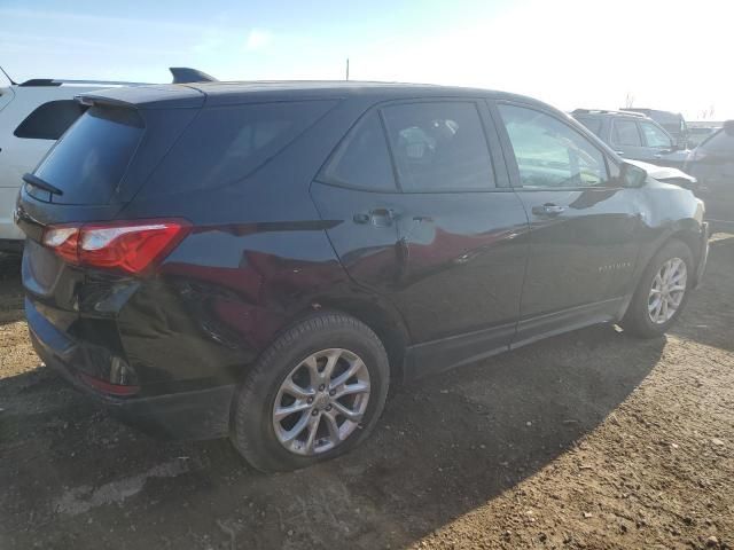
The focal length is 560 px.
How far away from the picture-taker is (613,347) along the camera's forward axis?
420cm

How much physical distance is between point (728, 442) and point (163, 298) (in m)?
3.00

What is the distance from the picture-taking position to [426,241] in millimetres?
2758

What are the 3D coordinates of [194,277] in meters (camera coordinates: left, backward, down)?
(0.66, -2.14, 0.01)

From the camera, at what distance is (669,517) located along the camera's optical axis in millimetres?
2447

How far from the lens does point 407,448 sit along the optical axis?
2879mm

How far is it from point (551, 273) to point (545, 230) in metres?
0.28

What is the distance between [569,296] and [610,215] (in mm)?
619

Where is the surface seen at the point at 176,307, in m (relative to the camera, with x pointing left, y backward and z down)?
(0.73, -2.13, 0.12)

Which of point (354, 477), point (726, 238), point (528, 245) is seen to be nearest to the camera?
point (354, 477)

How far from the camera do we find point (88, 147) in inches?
95.2

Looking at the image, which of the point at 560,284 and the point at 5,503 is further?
the point at 560,284

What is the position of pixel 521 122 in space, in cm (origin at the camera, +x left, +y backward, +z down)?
(-93, -337, -93)

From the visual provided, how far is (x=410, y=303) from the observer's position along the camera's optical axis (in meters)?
2.78

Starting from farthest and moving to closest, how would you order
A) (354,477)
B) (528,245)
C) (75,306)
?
(528,245) > (354,477) > (75,306)

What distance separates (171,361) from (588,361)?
2.95 meters

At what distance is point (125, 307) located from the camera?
6.80 feet

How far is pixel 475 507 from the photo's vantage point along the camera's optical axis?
248 centimetres

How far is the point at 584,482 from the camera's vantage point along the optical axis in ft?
8.71

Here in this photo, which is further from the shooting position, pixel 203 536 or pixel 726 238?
pixel 726 238

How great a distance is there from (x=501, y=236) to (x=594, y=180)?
1092 mm

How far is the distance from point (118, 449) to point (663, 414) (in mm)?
3025

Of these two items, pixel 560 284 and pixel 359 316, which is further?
pixel 560 284
